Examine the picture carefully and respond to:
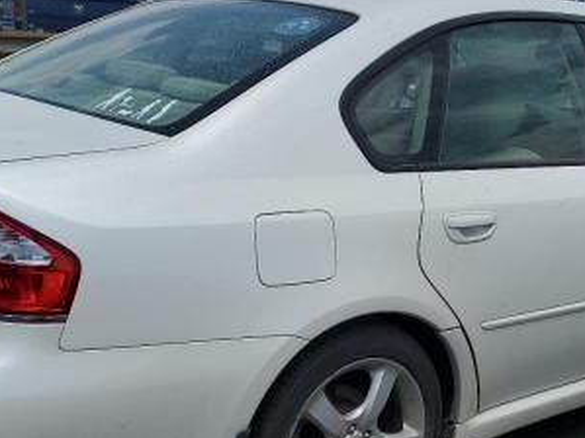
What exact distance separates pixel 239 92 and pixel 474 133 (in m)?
0.79

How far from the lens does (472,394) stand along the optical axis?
3117 mm

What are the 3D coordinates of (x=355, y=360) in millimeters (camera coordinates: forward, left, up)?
(2755, -164, -373)

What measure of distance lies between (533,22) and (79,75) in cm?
147

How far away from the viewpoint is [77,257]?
230 cm

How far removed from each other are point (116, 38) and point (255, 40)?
2.21ft

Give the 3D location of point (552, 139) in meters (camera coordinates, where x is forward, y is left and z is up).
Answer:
(3.38, -0.83, 0.25)

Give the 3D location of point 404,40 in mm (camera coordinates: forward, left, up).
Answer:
(3028, -317, 507)

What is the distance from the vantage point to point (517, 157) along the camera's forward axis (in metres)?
3.23

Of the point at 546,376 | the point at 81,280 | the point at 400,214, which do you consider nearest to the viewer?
the point at 81,280

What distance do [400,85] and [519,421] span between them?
114 centimetres

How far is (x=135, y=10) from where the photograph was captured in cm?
383

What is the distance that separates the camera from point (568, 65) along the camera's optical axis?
11.6 ft

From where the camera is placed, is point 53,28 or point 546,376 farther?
point 53,28

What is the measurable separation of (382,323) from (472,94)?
0.80 m

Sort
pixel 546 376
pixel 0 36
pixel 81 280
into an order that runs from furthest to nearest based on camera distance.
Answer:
pixel 0 36 → pixel 546 376 → pixel 81 280

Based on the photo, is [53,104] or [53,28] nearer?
[53,104]

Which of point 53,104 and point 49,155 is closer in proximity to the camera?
point 49,155

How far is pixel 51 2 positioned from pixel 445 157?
15407 millimetres

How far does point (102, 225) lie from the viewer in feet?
7.66

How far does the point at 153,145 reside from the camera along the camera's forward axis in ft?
8.45

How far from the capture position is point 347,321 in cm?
271

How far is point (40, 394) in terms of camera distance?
2.29 meters
